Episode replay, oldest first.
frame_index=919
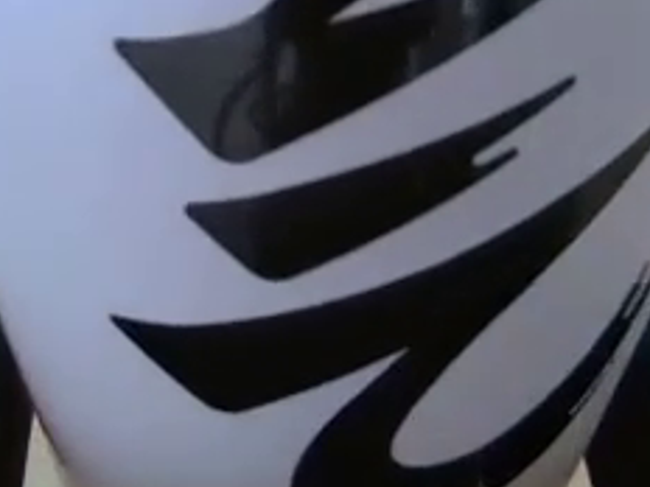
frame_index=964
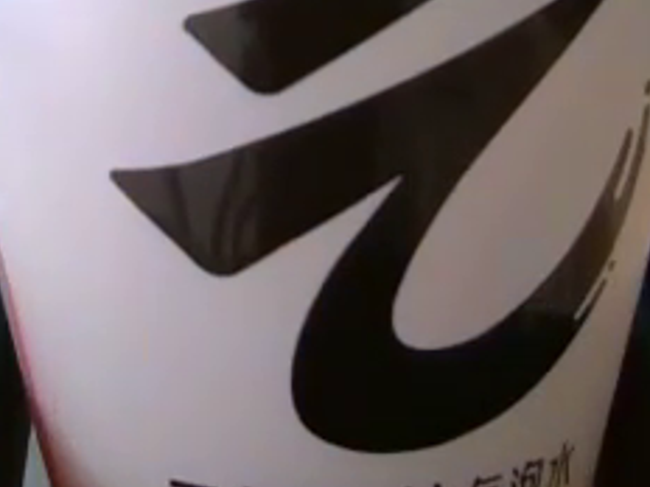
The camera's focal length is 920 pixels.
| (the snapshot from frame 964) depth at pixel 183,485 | 0.08 m |
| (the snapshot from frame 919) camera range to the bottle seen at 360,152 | 0.06 m |
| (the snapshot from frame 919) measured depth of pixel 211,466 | 0.08 m |
